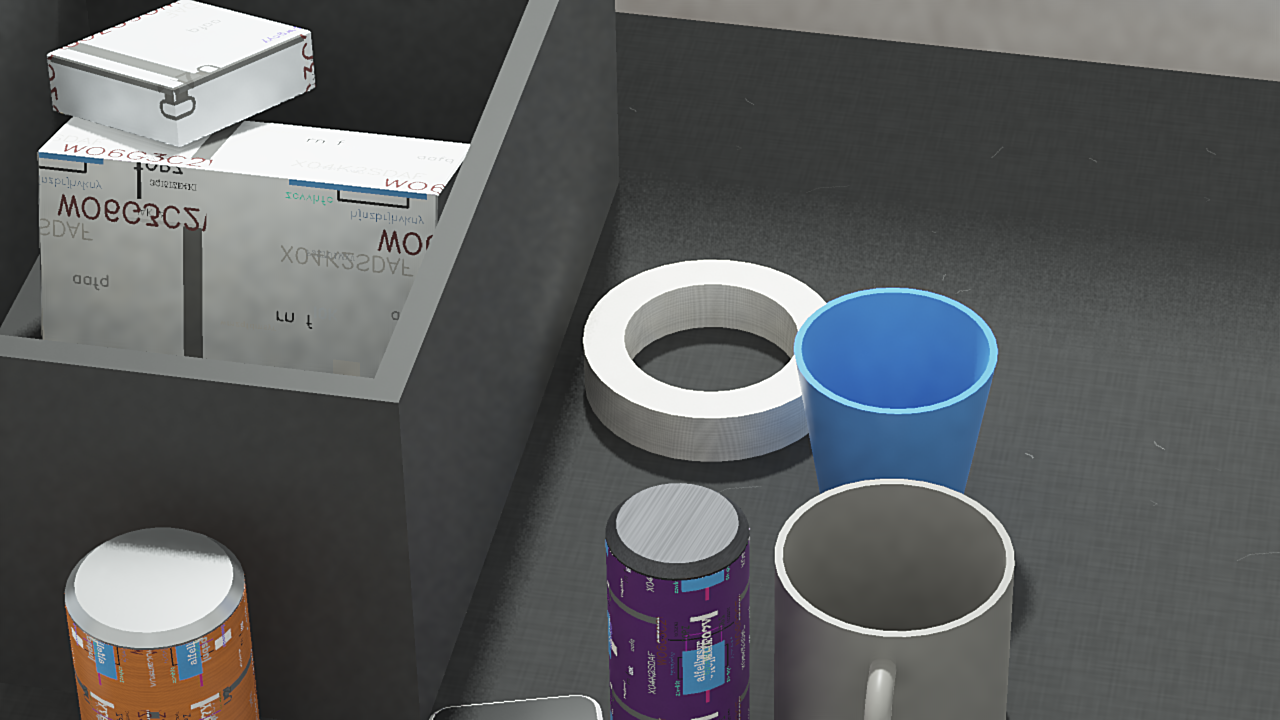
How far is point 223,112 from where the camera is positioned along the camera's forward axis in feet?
5.631

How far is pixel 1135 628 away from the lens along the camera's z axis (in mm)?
1616

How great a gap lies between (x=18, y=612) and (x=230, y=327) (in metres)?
0.191

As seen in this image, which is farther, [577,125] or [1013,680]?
[577,125]

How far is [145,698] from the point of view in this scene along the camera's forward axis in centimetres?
145.7

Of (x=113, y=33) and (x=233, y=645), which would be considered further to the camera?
(x=113, y=33)

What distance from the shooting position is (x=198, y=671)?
1455mm

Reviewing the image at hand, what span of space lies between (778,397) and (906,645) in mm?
228

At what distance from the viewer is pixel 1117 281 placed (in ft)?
5.895

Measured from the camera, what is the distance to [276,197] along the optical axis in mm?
1684

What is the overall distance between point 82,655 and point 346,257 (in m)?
0.285

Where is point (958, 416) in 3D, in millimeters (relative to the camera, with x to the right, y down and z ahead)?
(128, 23, 1609)

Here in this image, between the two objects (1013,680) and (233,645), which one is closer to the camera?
(233,645)

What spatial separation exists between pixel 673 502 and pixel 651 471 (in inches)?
8.77

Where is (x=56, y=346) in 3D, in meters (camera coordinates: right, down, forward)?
(-0.219, -0.005, 1.496)

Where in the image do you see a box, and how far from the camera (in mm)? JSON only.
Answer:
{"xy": [181, 72], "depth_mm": 1706}

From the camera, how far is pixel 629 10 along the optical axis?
2.055 m

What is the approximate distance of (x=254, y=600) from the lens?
5.067 feet
